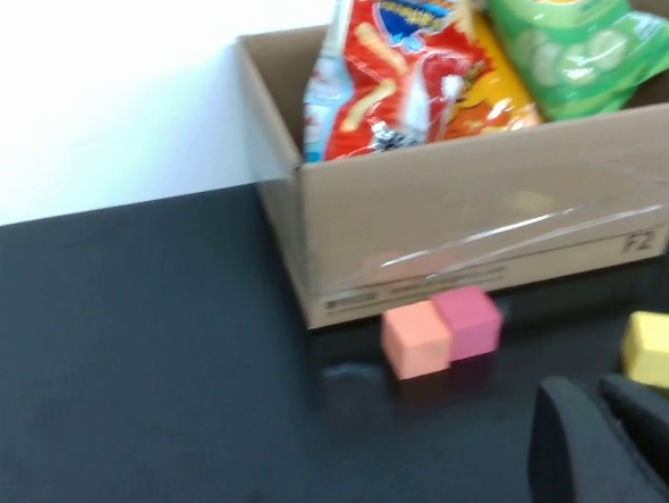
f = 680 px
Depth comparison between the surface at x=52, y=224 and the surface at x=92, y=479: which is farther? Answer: surface at x=52, y=224
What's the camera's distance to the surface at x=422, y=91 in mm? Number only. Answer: 481
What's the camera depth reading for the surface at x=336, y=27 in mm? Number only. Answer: 454
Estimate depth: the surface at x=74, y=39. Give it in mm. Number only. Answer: 552
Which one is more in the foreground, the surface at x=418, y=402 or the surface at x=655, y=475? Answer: surface at x=655, y=475
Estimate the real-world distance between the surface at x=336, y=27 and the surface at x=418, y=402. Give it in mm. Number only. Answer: 258
